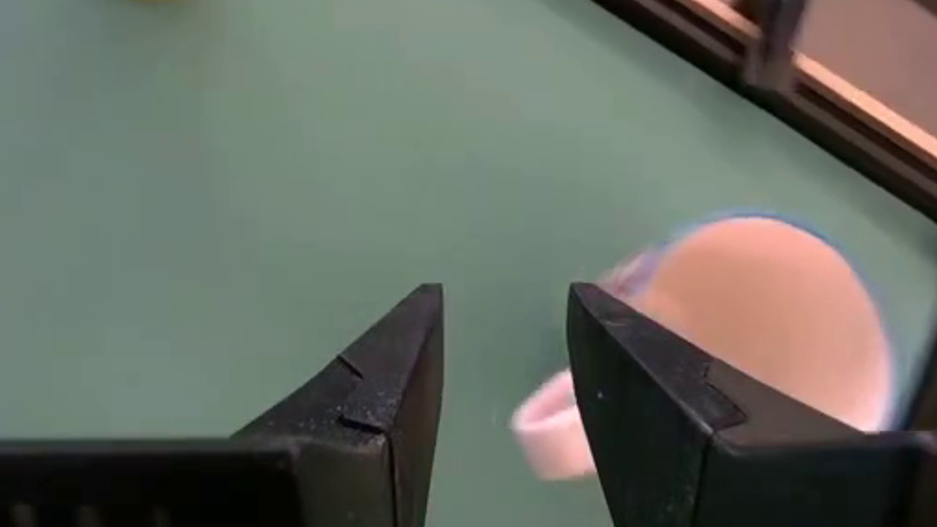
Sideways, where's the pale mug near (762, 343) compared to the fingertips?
Right by 8.9 cm.
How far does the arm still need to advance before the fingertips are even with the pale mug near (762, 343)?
7.7 cm.
